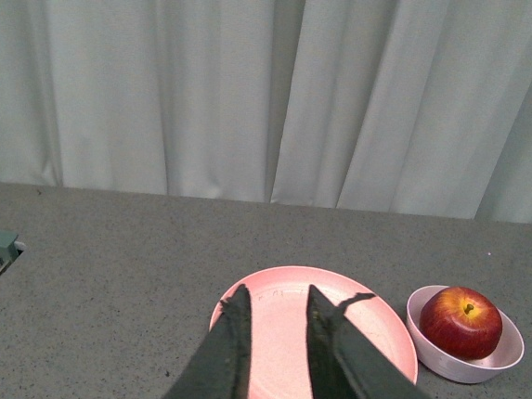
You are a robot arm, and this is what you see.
(1) The plate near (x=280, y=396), the apple: which is nearer to the fingertips?
Solution: plate
(2) What is the forward (approach-axis) distance from the jaw tips to the bowl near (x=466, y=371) (inches)?
Solution: 7.1
(3) In the photo, does the bowl appear to the left of the hand?
Solution: no
